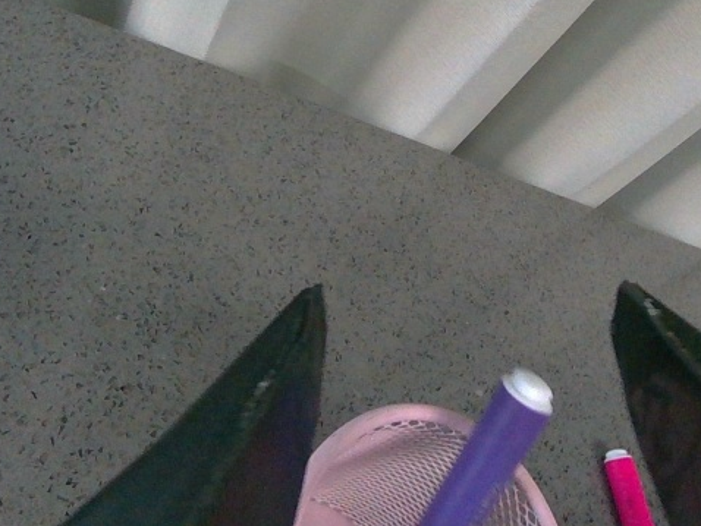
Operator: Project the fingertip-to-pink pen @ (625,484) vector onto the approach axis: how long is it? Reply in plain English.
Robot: 115 millimetres.
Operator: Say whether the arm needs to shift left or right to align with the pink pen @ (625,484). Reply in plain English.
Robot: I'd say right.
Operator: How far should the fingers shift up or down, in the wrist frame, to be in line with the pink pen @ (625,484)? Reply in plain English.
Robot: Moving 232 millimetres down aligns it.
